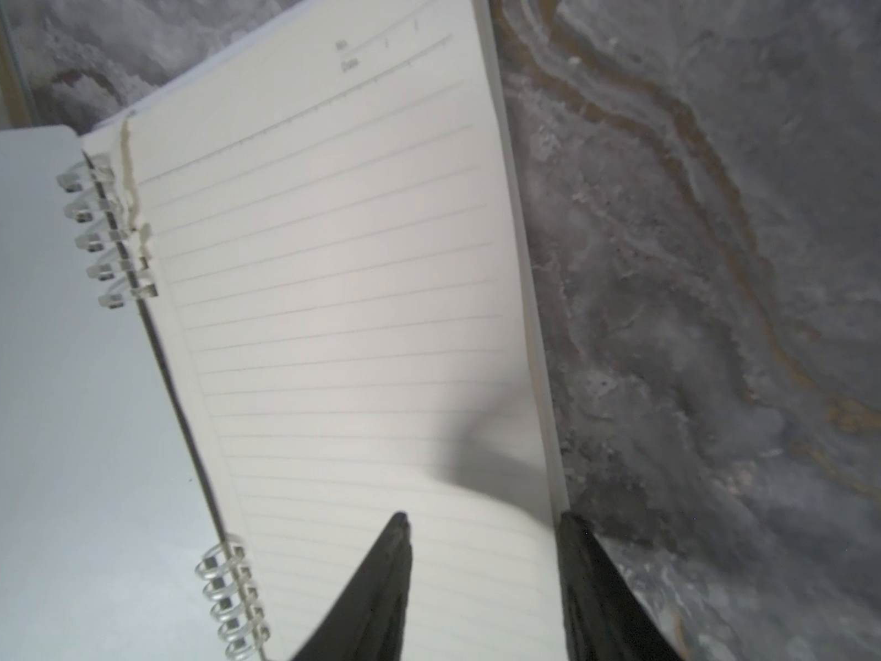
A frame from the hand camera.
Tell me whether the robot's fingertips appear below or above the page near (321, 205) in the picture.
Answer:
In the picture, the robot's fingertips are below the page near (321, 205).
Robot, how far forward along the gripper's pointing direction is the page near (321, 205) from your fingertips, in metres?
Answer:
Looks like 0.042 metres.
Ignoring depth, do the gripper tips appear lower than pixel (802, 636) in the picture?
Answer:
No.
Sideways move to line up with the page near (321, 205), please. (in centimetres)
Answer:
Close to 4.7 centimetres to the left.
